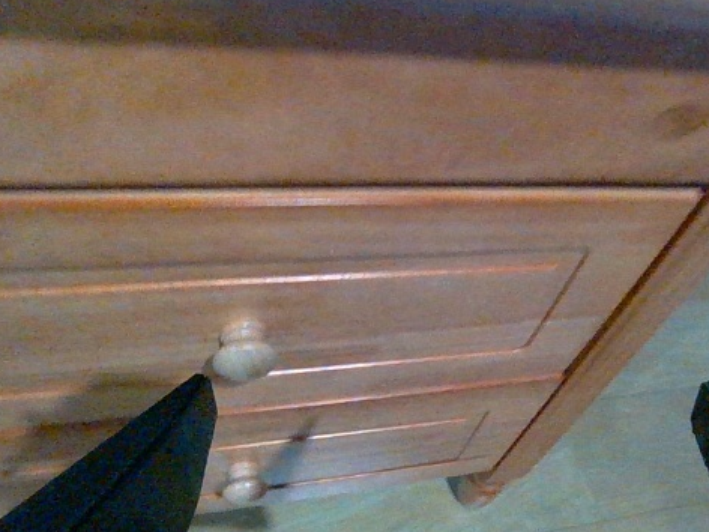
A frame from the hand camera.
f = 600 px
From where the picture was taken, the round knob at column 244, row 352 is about 21.8 cm away.
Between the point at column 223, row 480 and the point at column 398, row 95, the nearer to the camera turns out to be the point at column 398, row 95.
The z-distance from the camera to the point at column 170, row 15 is 12.5 cm.
